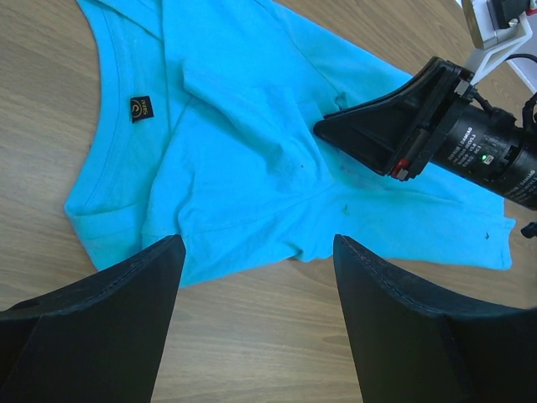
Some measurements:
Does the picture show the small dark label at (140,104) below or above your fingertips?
above

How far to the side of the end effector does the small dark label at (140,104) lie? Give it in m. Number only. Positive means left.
0.092

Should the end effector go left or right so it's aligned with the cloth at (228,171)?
left

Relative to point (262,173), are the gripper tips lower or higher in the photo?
lower

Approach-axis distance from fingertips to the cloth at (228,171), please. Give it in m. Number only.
0.119

